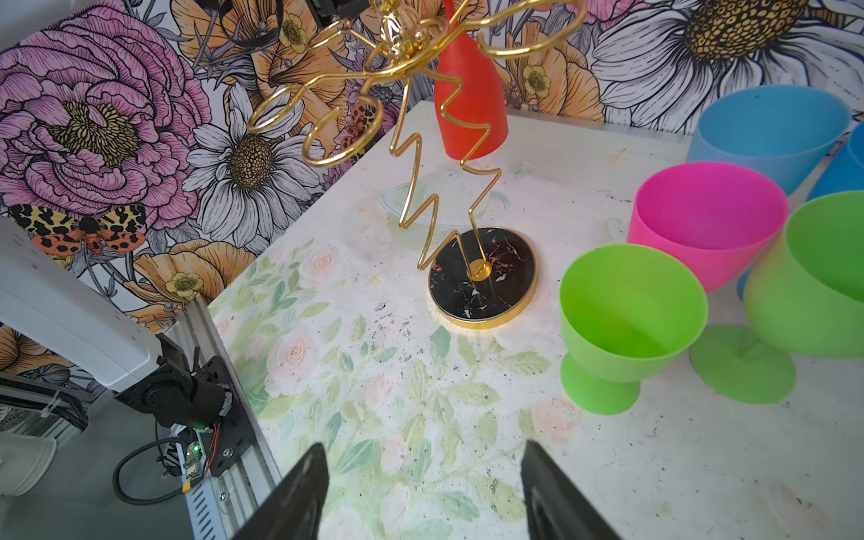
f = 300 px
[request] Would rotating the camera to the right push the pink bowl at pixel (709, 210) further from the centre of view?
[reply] No.
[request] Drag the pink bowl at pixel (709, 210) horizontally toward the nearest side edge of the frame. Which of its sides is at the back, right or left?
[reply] Left.
